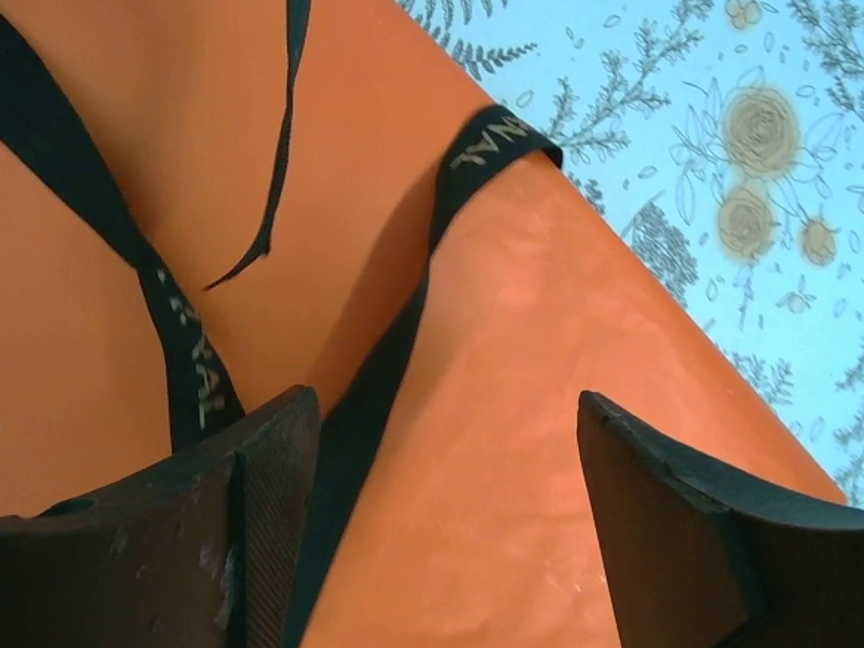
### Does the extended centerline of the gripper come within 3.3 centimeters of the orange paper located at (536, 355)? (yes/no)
No

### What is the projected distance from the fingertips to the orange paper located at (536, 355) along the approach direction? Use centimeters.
3.8 centimeters

